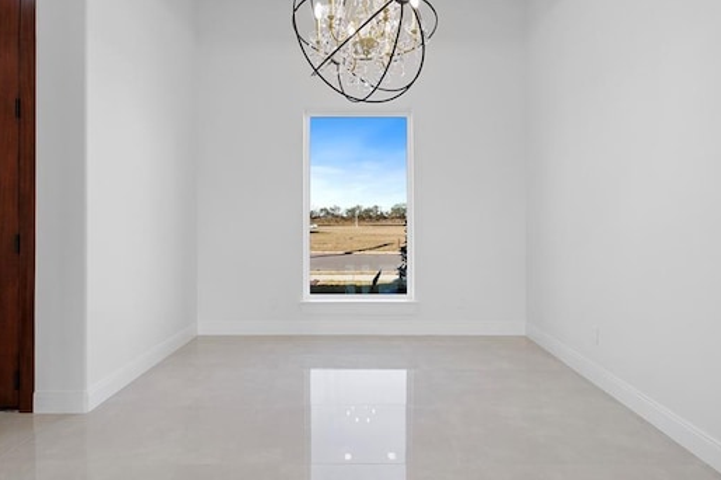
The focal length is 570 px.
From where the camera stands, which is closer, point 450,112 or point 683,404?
point 683,404

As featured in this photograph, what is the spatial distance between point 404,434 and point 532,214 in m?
3.07

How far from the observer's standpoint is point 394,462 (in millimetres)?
2613

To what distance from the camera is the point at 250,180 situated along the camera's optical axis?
562 cm

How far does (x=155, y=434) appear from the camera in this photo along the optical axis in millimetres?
2972

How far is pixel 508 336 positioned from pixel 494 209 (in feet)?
4.06

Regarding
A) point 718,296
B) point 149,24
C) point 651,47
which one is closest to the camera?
point 718,296

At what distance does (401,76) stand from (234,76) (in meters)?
1.65

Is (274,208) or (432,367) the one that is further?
(274,208)

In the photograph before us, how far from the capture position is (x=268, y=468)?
2.55 meters

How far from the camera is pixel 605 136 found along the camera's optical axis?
3.74 m

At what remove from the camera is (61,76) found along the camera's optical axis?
10.6ft

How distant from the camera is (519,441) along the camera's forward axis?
288cm

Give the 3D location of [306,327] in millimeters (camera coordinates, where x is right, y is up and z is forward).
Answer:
(-534, -864, 5672)

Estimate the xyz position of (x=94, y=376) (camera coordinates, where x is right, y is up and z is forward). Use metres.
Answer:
(-1.57, -0.81, 3.40)

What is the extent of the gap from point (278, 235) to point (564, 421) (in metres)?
3.30

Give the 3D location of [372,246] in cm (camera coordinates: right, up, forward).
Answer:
(12, -6, 597)

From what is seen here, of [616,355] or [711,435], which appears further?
[616,355]

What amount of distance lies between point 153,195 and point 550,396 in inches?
126

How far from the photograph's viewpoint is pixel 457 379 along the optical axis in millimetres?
4031

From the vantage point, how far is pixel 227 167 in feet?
18.4

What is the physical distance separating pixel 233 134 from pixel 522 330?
3438 millimetres

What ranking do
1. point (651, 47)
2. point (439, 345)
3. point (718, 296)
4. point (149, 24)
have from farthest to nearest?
point (439, 345) → point (149, 24) → point (651, 47) → point (718, 296)
